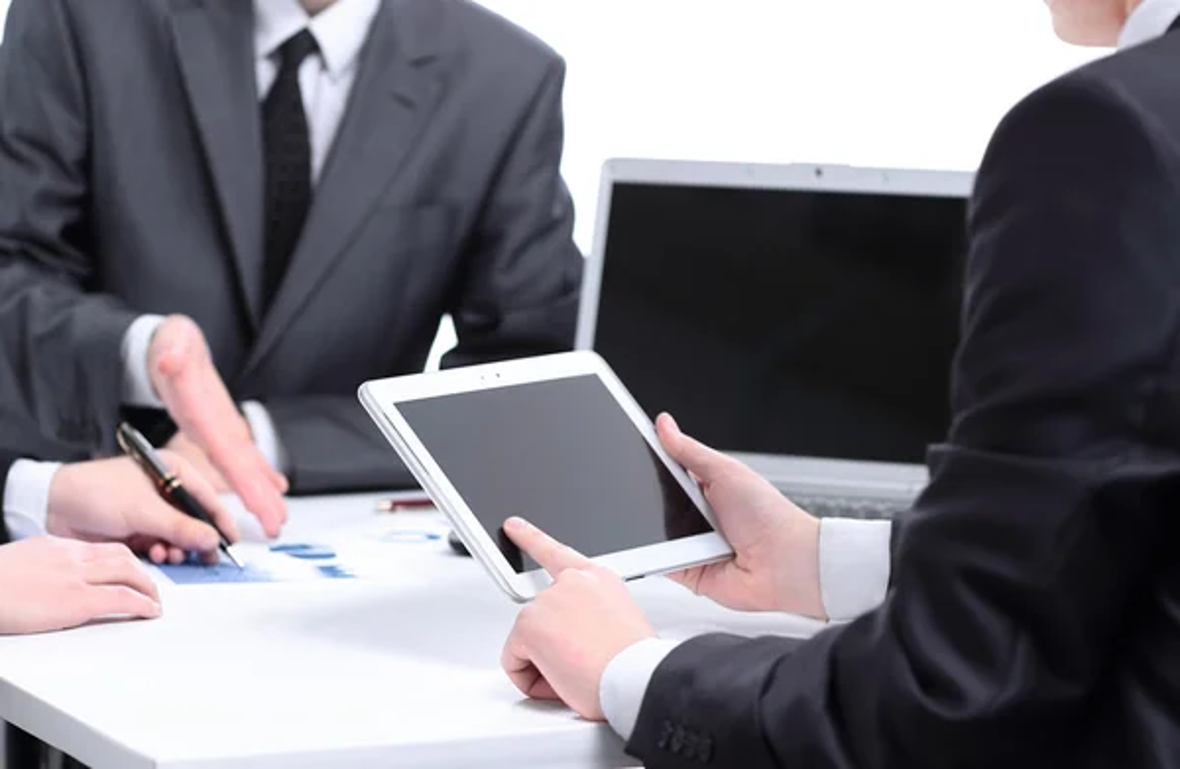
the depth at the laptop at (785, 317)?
2040 millimeters

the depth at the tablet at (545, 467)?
1621 millimeters

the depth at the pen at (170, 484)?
1840 millimeters

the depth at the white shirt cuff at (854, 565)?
1637 millimeters

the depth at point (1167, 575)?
1328 millimeters

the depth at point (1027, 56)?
2730 millimeters

